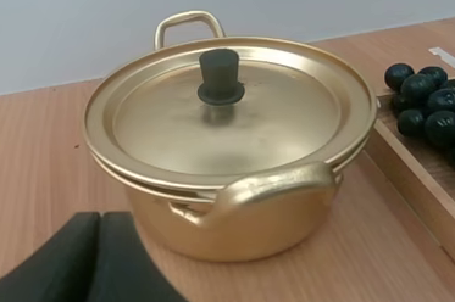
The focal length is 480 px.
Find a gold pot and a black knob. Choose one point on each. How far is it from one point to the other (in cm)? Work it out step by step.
Gold pot: at (229, 136), depth ≈ 25.4 cm
Black knob: at (221, 89), depth ≈ 27.4 cm
Gap across the image ≈ 2.7 cm
Depth gap = 27.4 - 25.4 = 2.0 cm
Distance = sqrt(gap across the image^2 + depth gap^2) = sqrt(2.7^2 + 2.0^2) = 3.4 cm
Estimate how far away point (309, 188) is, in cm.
19.2
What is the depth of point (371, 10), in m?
0.490
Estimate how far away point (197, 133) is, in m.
0.259
